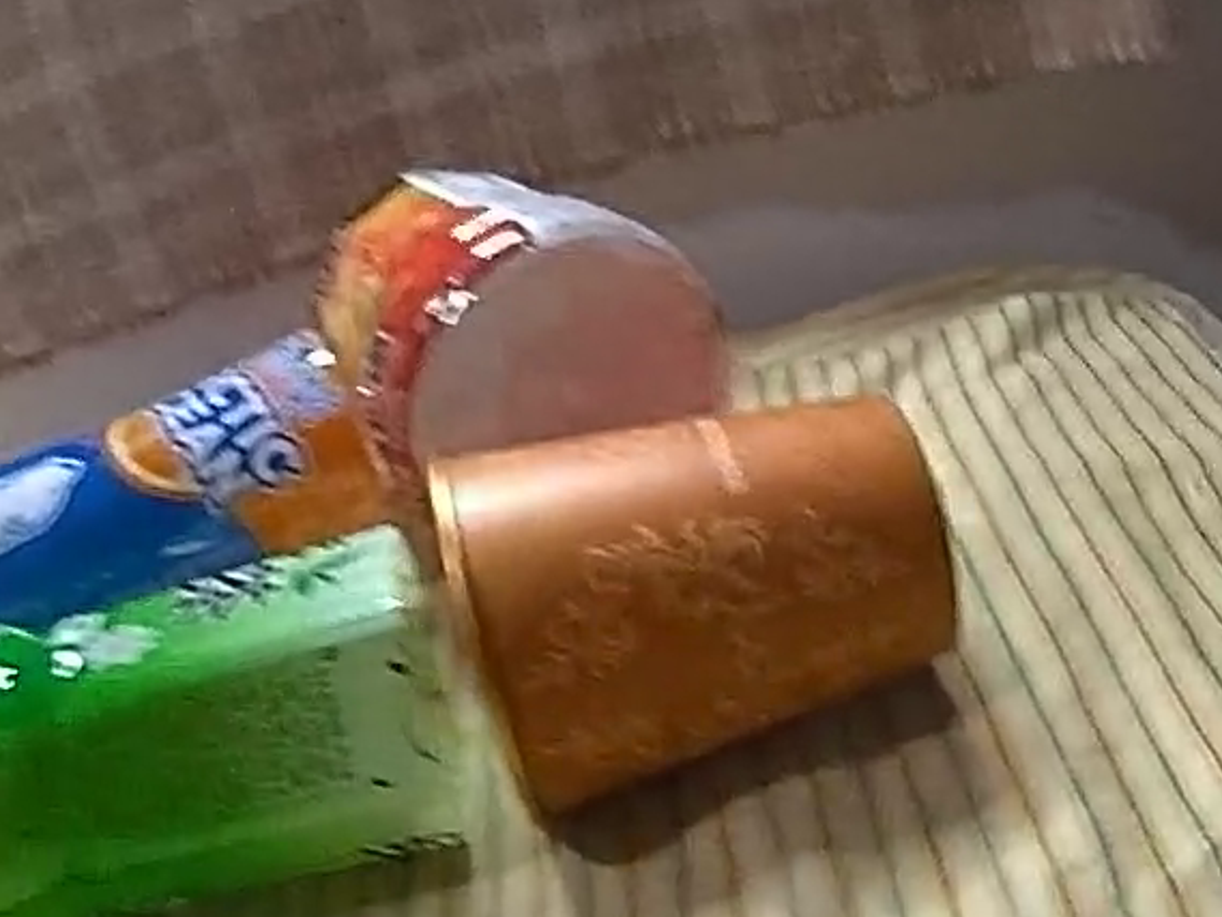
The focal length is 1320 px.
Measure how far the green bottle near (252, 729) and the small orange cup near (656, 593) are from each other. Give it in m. The straight-line distance between the green bottle near (252, 729) and the small orange cup near (656, 593) is 0.075 meters.
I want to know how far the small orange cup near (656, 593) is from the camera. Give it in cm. The z-distance from the camera to the small orange cup near (656, 593) is 21.6 centimeters.
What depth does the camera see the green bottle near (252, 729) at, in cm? The green bottle near (252, 729) sits 22.1 centimeters from the camera.
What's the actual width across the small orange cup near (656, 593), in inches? Measured across, the small orange cup near (656, 593) comes to 2.2 inches.
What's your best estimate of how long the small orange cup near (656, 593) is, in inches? Taking its longest dimension, the small orange cup near (656, 593) measures about 3.3 inches.
